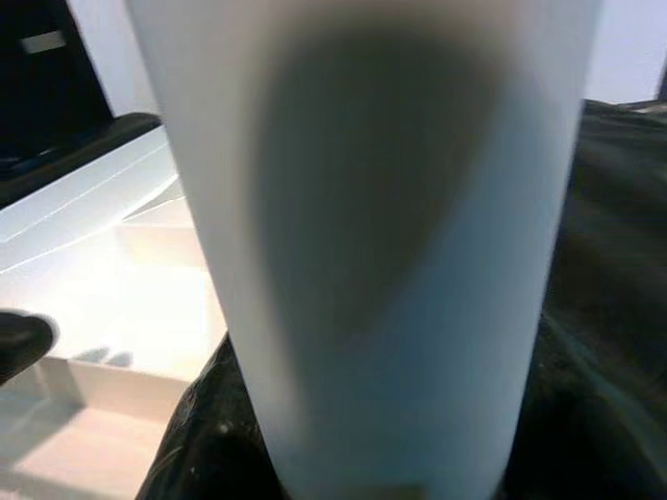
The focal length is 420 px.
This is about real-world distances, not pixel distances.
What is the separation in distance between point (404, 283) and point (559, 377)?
0.098 ft

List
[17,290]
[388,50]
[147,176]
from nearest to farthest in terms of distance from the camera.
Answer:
[388,50]
[17,290]
[147,176]

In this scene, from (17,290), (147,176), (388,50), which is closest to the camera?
(388,50)

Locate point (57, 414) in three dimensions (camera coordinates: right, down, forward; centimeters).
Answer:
(-13.6, 8.4, 20.6)

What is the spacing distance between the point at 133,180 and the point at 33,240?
0.106 m

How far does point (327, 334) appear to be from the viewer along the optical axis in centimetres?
5.6

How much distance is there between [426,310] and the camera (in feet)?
0.176

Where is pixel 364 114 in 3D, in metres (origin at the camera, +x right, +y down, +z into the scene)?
(0.003, -0.013, 0.044)

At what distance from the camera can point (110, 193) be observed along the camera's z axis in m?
0.374

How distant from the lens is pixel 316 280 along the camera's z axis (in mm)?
53

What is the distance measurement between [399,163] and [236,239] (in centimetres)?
2.3

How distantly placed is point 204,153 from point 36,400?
0.231 m

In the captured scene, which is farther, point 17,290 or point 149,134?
point 149,134

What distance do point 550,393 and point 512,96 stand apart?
42 millimetres

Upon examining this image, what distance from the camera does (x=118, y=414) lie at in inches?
8.06

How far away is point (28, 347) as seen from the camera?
0.527 feet

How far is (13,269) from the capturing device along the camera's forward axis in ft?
0.949

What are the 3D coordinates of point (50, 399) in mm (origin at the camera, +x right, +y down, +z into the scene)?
(-145, 80, 214)

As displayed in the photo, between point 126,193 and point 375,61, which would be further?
point 126,193

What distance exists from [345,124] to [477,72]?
0.047ft

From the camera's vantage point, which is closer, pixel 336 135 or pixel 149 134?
pixel 336 135

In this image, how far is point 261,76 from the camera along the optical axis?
0.044 m

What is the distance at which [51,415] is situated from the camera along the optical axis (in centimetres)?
20.6
